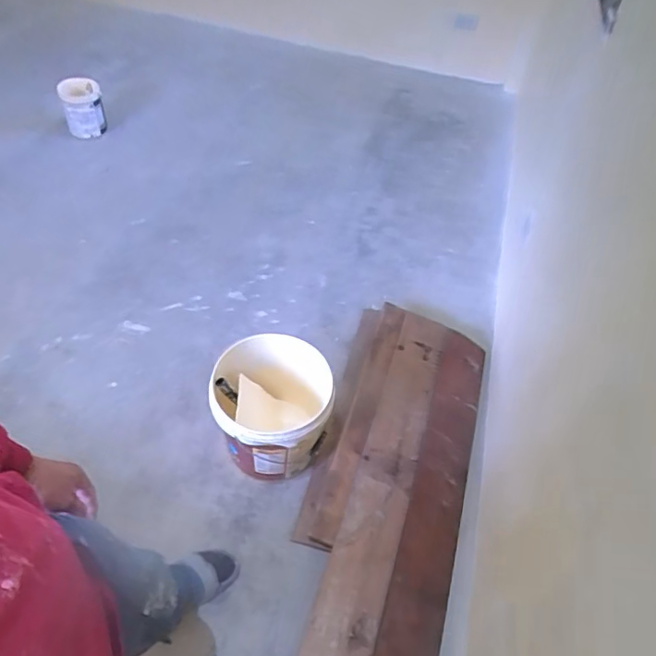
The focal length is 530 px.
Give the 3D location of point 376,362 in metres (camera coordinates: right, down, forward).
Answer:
(0.157, 0.112, 1.719)

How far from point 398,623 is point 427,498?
1.038 ft

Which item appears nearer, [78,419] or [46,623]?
[46,623]

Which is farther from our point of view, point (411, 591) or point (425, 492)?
point (425, 492)

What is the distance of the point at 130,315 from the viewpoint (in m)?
1.82

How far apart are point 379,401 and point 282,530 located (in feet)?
1.46

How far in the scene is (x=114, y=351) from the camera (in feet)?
5.71

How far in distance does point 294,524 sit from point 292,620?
0.22 meters

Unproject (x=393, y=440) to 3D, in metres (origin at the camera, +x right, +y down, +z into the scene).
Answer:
(0.182, 0.314, 1.489)

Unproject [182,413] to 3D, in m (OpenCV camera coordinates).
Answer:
(-0.420, 0.247, 1.540)

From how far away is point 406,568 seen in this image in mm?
1274

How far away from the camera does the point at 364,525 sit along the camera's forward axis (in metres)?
1.33

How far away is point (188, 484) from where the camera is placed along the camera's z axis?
4.669 ft

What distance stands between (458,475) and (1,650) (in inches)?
53.34

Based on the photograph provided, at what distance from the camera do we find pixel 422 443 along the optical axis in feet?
5.01

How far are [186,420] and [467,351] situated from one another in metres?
0.94

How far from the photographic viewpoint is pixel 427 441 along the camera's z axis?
1535 millimetres

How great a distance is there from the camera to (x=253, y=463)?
1349mm

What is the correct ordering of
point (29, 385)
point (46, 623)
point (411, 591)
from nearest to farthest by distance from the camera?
point (46, 623) < point (411, 591) < point (29, 385)

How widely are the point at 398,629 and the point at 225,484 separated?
561 mm

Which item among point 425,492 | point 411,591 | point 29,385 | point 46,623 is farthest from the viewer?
point 29,385

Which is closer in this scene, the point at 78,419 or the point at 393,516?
the point at 393,516

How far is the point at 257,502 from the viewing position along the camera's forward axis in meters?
1.42
